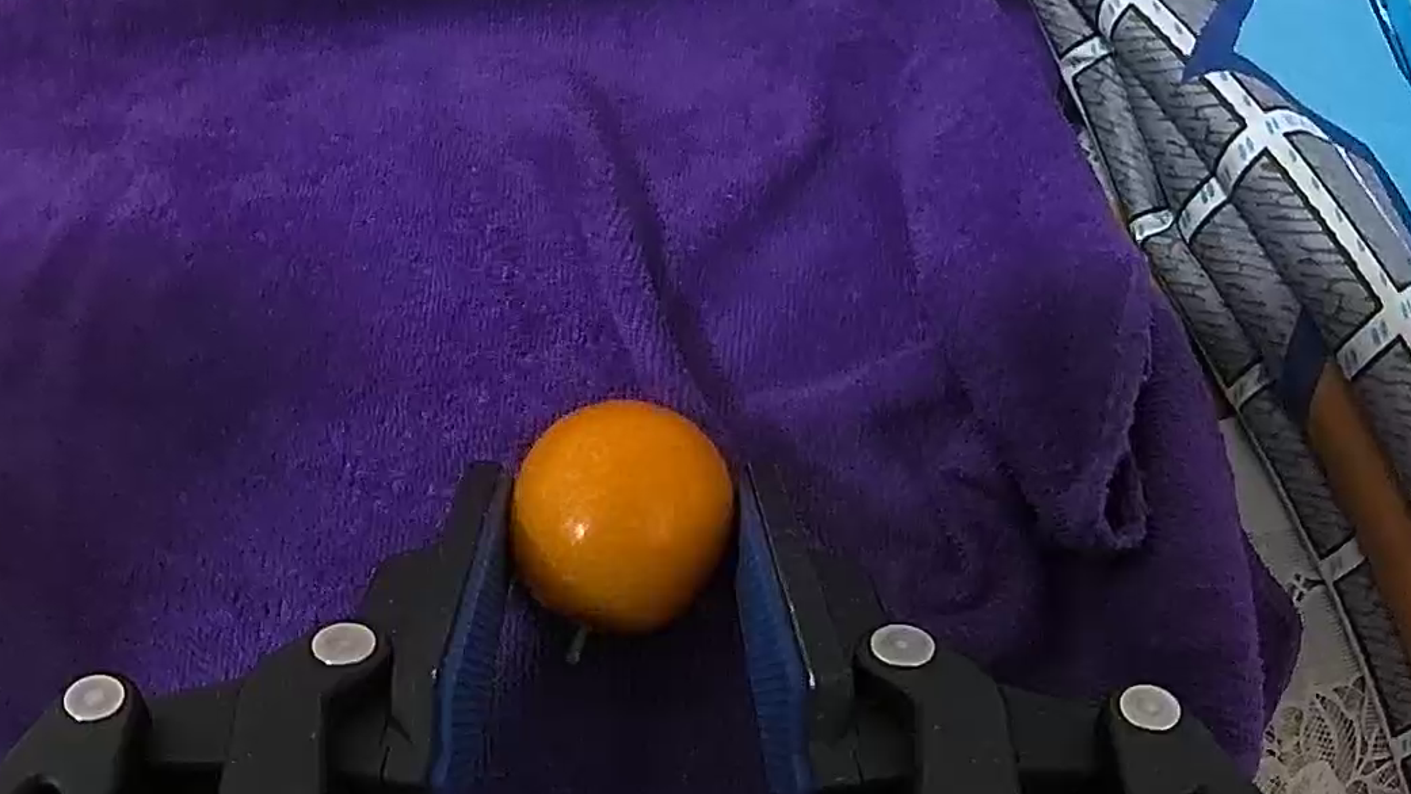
In photo terms, if a rope tied to the grey checked fabric at (x=1257, y=218) is pulled leftwards, does the grey checked fabric at (x=1257, y=218) move toward the centre or away from the centre?
toward the centre
Was the camera aimed too far left to have the grey checked fabric at (x=1257, y=218) centred?
yes
